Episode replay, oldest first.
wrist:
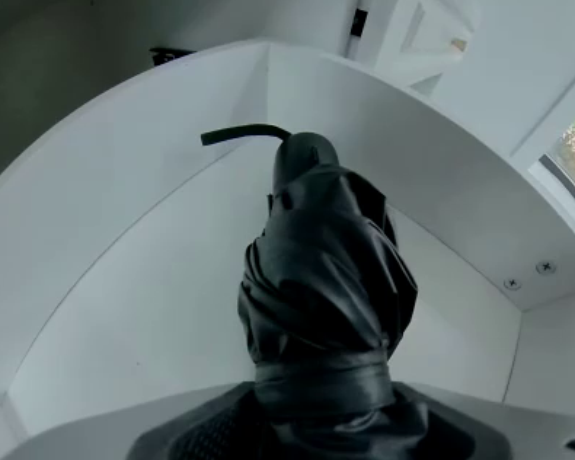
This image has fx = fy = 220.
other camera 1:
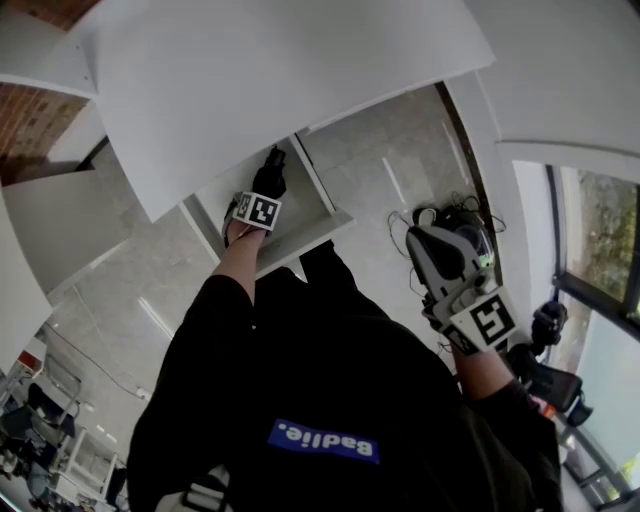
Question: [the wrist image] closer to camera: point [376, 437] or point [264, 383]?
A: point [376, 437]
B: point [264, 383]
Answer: A

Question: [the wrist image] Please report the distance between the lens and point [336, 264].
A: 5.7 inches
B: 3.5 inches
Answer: B

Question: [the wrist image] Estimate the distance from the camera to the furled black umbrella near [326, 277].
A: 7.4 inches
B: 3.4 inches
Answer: B

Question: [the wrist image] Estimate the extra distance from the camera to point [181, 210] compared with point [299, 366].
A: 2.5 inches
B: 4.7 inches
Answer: B

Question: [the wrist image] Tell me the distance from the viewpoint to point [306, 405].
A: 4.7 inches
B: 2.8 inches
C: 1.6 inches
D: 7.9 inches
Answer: B

